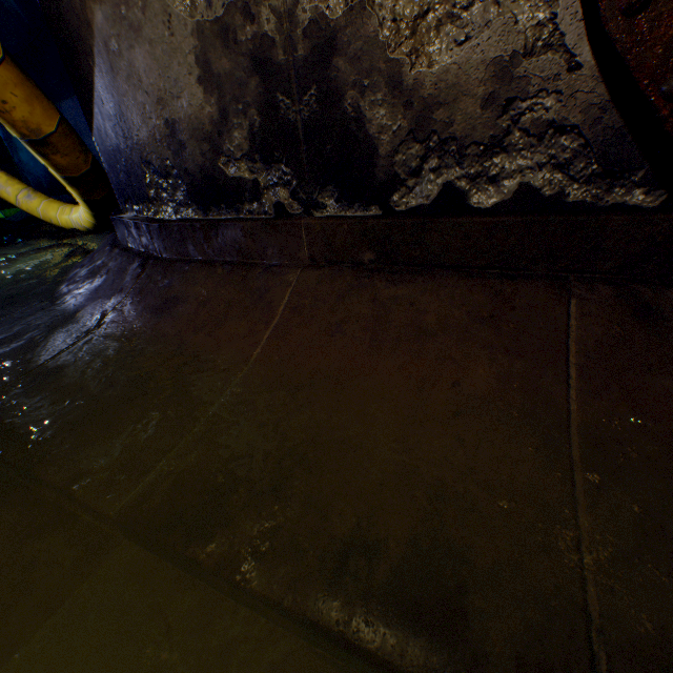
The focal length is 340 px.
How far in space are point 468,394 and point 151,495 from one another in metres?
1.11

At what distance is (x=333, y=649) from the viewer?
2.50ft

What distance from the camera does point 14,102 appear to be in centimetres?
252

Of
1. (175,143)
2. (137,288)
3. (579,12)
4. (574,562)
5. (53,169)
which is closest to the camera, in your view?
(574,562)

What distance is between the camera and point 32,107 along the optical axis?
2.62 metres

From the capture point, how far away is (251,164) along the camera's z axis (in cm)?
188

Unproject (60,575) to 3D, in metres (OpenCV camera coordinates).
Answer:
(-0.83, 0.72, 1.01)

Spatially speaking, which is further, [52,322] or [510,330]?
[52,322]

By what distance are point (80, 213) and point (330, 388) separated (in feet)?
17.3

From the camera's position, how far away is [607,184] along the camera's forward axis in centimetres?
130

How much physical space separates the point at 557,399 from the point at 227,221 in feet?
6.22

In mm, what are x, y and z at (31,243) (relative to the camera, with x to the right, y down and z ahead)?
(-4777, -1455, 5262)

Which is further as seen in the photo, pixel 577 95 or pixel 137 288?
pixel 137 288

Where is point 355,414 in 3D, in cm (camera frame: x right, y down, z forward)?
(7, 29, 123)

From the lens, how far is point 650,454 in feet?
3.10

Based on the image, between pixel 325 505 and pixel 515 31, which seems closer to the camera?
pixel 325 505

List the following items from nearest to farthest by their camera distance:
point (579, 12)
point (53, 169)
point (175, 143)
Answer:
point (579, 12)
point (175, 143)
point (53, 169)

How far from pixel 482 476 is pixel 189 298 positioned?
1765mm

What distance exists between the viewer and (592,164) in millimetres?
1286

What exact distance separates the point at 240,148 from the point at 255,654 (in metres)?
2.12

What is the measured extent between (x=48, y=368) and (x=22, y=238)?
5292 mm

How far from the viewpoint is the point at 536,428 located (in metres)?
1.07

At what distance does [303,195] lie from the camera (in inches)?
72.5
